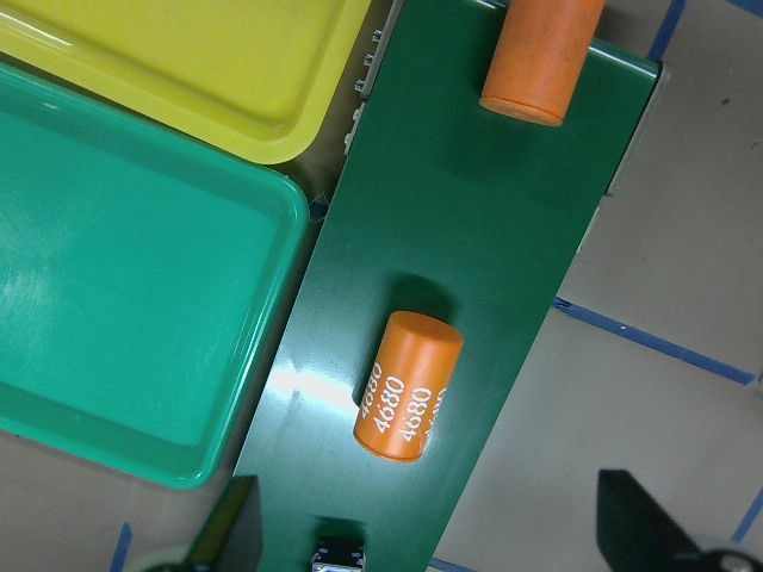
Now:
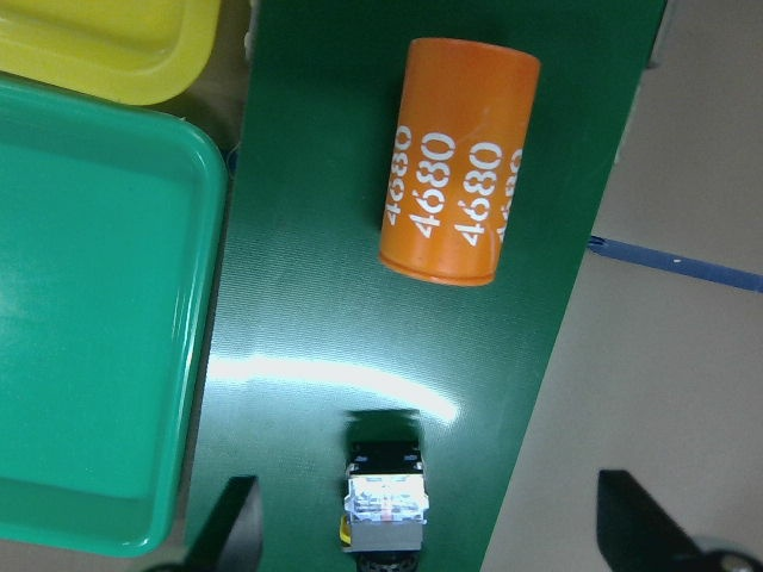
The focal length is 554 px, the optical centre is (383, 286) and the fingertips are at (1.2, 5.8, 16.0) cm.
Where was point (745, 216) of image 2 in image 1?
[678, 302]
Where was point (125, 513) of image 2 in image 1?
[180, 455]
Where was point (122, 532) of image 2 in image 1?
[176, 469]
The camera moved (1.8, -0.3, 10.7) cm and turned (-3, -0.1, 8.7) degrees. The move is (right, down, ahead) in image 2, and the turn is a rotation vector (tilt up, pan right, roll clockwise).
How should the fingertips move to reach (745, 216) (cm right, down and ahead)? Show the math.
Same point in image 1: (678, 302)
Lens distortion: small
Corrected for the turn = (678, 302) rotated by (3, 0.1, -8.7) degrees = (677, 228)
Parallax in x = 677 - 745 = -68 px
Pixels from centre = 677 - 383 = 294 px
Depth = (focal length * move right - pixels from centre * move ahead) / parallax = (554 * 1.8 - 294 * 10.7) / (-68) = (997.2 - 3145.8) / (-68) = -2148.6 / (-68) = 31.6 cm
Right of the camera = (x - centre x) * depth / focal length = (745 - 383) * 31.6 / 554 = 20.6 cm
Down from the camera = (y - centre y) * depth / focal length = (216 - 286) * 31.6 / 554 = -4.0 cm
From the fingertips = (right, down, depth) - fingertips = (20.6, -4.0, 31.6) - (1.2, 5.8, 16.0) = (19.4, -9.8, 15.6) cm
If I closed now, would that point be between the fingertips? no
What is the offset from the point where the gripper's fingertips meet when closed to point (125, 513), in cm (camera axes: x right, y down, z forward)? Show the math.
Same point in image 1: (180, 455)
Lens distortion: small
Corrected for the turn = (180, 455) rotated by (3, 0.1, -8.7) degrees = (210, 452)
Parallax in x = 210 - 125 = 85 px
Pixels from centre = 210 - 383 = -173 px
Depth = (focal length * move right - pixels from centre * move ahead) / parallax = (554 * 1.8 - (-173) * 10.7) / 85 = (997.2 - (-1851.1)) / 85 = 2848.3 / 85 = 33.5 cm
Right of the camera = (x - centre x) * depth / focal length = (125 - 383) * 33.5 / 554 = -15.6 cm
Down from the camera = (y - centre y) * depth / focal length = (513 - 286) * 33.5 / 554 = 13.7 cm
From the fingertips = (right, down, depth) - fingertips = (-15.6, 13.7, 33.5) - (1.2, 5.8, 16.0) = (-16.8, 7.9, 17.5) cm
If I closed now, would that point be between the fingertips? no
